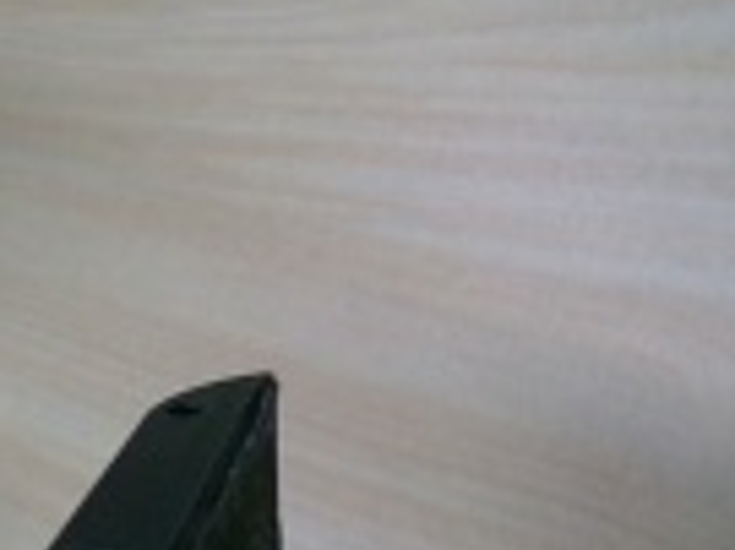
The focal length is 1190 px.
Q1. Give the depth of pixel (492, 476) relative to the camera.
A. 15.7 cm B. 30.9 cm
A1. A

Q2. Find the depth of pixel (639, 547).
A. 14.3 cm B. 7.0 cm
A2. A

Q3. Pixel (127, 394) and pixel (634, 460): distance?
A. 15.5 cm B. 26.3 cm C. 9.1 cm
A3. C

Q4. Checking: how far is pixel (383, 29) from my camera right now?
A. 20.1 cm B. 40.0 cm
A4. A

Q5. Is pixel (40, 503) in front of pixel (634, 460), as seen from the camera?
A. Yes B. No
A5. B

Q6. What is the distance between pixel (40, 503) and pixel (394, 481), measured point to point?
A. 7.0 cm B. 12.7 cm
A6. A

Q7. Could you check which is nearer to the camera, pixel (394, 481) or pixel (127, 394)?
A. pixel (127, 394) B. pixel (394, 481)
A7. B

